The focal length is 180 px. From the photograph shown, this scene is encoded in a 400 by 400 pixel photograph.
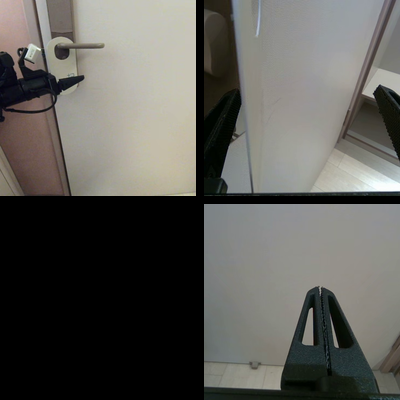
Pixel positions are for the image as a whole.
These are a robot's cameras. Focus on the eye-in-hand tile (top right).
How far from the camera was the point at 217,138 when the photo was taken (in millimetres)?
80

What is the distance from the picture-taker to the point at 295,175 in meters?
0.55

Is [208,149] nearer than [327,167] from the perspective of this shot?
Yes

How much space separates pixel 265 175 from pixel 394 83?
45.38 inches

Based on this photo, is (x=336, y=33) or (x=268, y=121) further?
(x=336, y=33)

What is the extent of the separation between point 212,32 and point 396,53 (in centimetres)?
142.2

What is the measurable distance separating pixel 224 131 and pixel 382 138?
143.6 centimetres

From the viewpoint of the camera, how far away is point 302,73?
0.31m

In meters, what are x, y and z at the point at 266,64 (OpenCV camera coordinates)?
(-0.041, -0.039, 0.204)

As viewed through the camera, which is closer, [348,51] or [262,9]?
[262,9]

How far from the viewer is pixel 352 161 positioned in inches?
46.68

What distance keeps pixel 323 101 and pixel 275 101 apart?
0.888ft

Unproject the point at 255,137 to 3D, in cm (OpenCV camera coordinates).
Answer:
(-6.6, 5.5, 24.4)

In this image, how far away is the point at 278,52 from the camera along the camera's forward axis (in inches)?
8.65

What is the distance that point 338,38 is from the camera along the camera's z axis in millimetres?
413

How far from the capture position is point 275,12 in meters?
0.18

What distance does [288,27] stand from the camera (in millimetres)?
218
